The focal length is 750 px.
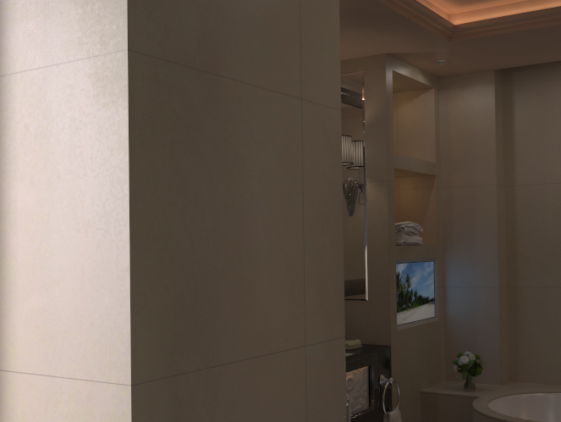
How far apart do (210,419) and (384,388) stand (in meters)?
2.48

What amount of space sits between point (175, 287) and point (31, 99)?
0.50m

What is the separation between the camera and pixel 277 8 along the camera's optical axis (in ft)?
6.12

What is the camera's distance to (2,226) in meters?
1.65

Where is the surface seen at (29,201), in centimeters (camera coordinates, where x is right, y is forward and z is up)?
(-52, 160, 2)

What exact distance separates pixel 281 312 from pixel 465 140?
3.21 m

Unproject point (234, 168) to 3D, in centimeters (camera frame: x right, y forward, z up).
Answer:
(-10, 170, 10)

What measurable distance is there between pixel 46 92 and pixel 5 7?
9.4 inches

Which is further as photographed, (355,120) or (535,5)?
(355,120)

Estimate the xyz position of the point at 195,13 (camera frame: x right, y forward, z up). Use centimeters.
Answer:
(-18, 161, 42)

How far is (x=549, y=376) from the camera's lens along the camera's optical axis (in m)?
4.52

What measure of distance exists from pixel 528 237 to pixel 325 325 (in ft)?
9.85

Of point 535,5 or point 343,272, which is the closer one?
point 343,272

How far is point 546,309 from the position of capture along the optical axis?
455 centimetres

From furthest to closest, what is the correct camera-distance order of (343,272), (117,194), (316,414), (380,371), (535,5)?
(380,371)
(535,5)
(343,272)
(316,414)
(117,194)

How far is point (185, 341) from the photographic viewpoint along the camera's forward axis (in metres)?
1.55

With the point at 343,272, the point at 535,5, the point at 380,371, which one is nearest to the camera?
the point at 343,272

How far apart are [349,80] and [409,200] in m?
0.96

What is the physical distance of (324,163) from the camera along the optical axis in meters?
2.02

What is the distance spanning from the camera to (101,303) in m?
1.47

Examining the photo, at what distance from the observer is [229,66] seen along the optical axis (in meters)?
1.70

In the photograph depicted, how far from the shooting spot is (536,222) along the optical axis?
460cm

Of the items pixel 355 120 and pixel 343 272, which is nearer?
pixel 343 272
